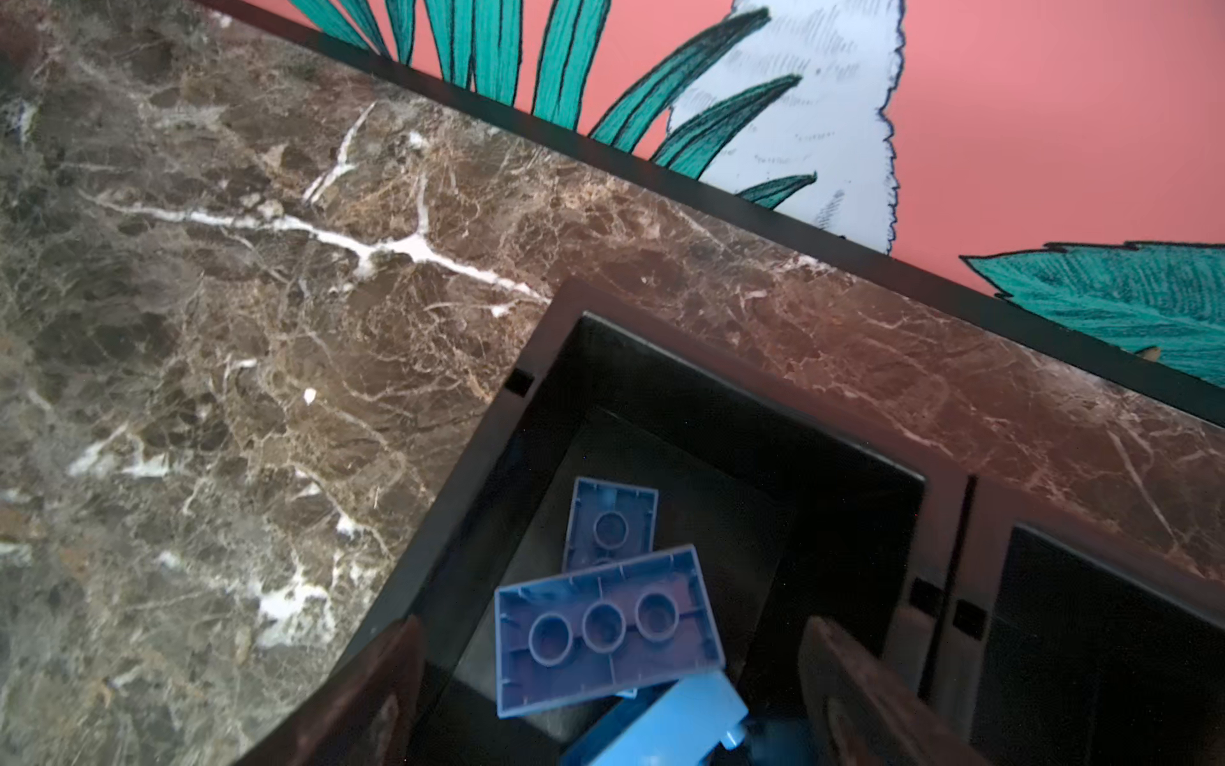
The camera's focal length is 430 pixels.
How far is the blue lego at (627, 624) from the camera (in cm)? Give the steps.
Real span ≈ 6.3 cm
Edges: (496, 654), (709, 607)
Apparent span = sqrt((709 - 496)^2 + (654 - 607)^2) = 218 px
Distance from the camera = focal length * real span / apparent span = 430 * 6.3 / 218 = 12.4 cm
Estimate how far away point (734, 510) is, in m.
0.18
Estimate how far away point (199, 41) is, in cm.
26.8
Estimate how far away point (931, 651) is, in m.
0.10
